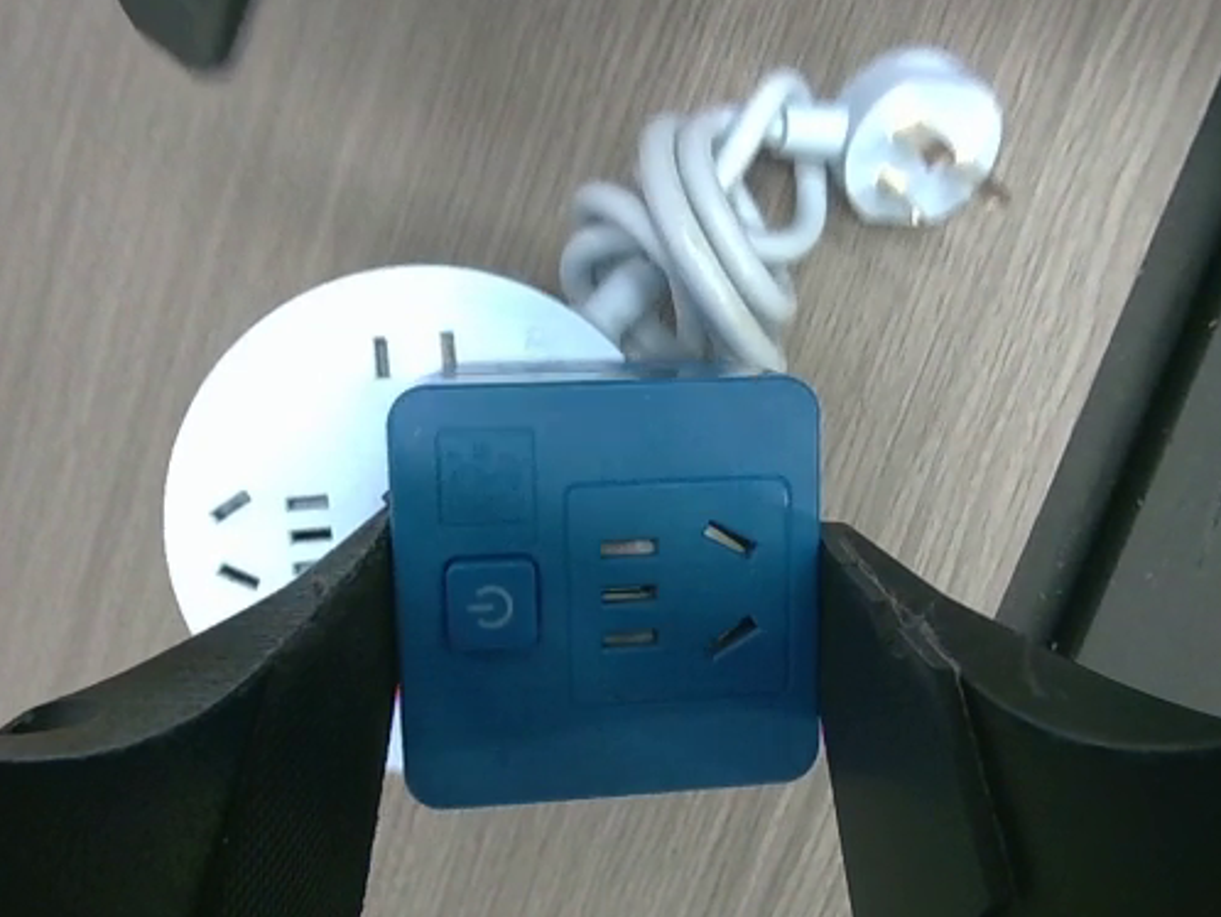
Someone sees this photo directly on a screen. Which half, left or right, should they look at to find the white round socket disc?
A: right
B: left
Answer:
B: left
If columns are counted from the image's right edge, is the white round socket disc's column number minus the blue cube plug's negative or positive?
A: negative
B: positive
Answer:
B: positive
